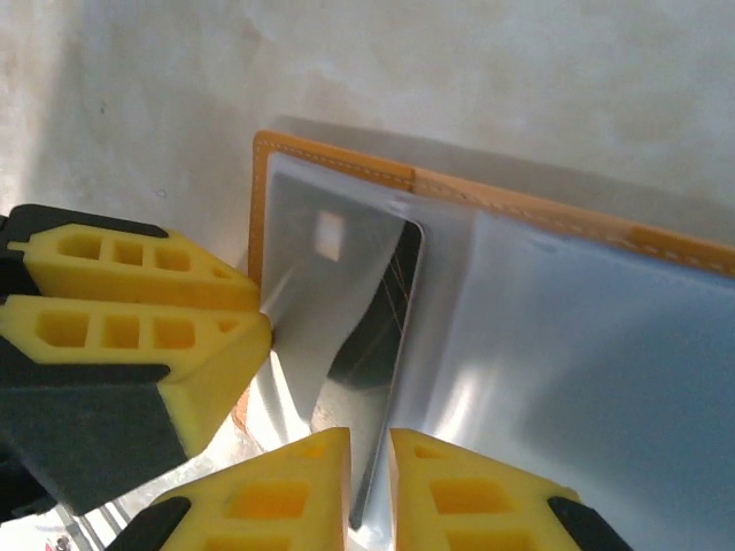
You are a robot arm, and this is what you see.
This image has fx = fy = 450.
pixel (373, 45) depth estimate	11 centimetres
pixel (45, 528) depth estimate	32 centimetres
pixel (418, 278) depth estimate	10 centimetres
pixel (351, 443) depth estimate	12 centimetres
pixel (252, 398) depth estimate	16 centimetres
pixel (275, 273) depth estimate	14 centimetres
pixel (458, 423) distance to camera	10 centimetres
